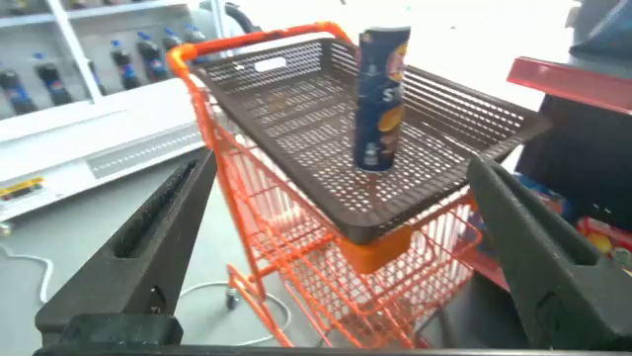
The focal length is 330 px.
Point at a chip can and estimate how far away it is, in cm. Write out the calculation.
Pixel: (381, 99)
Edge pixels: (357, 97), (403, 99)
Apparent size = √((403 - 357)² + (99 - 97)²) = 46 px
Real size ≈ 5.8 cm
Distance = focal length · real size / apparent size = 330 · 5.8 / 46 = 41.6 cm
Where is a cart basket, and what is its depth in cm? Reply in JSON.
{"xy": [276, 109], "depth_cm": 64.6}
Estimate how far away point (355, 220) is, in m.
0.334
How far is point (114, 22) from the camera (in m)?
1.405
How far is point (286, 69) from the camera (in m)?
0.732
